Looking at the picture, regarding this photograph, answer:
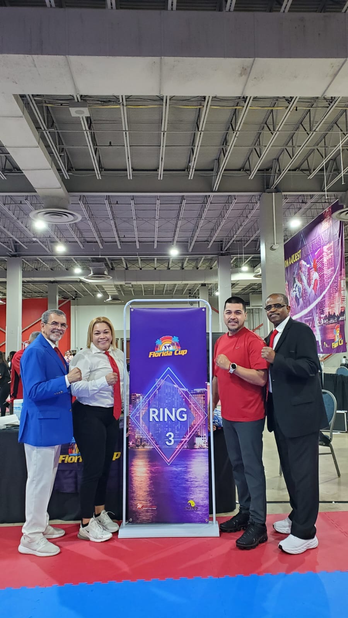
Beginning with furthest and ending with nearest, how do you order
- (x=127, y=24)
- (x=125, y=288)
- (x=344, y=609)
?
(x=125, y=288) > (x=127, y=24) > (x=344, y=609)

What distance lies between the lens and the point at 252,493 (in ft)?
10.3

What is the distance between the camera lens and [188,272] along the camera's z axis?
19.1 metres

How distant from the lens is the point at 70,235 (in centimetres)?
1462

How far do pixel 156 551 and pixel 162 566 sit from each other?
0.22m

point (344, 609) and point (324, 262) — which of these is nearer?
point (344, 609)

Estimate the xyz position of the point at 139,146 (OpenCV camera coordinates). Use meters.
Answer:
(-0.70, -3.28, 8.55)

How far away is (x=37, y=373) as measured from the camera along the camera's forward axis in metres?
3.10

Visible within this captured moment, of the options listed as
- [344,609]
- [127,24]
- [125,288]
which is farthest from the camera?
[125,288]

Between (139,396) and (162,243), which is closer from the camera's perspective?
(139,396)

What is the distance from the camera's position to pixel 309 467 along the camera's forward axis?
3.00m

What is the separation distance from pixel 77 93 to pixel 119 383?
12.8 feet

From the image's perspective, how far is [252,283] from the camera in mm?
21406

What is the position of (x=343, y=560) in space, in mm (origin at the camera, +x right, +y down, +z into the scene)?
(1151, 1706, 2867)

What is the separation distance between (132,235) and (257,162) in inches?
271

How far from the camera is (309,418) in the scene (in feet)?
9.84

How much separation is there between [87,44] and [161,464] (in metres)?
4.43

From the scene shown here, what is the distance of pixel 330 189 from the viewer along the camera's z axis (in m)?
9.99

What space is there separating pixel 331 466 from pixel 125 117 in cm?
604

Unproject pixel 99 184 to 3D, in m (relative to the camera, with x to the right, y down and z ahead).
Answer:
(-1.72, -2.88, 9.77)

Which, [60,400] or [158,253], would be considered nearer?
[60,400]

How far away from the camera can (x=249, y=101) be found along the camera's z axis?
634cm

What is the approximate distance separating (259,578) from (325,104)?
6649mm
